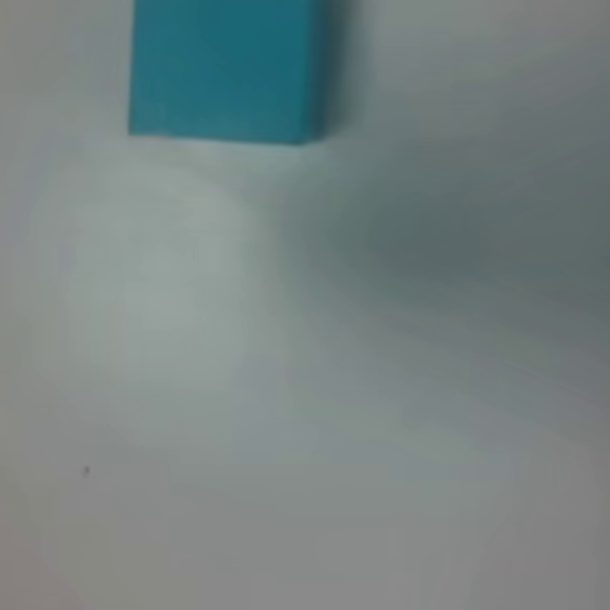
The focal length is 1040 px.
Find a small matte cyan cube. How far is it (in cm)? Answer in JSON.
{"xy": [230, 45], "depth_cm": 22.8}
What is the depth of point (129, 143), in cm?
26.7
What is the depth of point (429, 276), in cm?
26.2
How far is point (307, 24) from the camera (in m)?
0.226
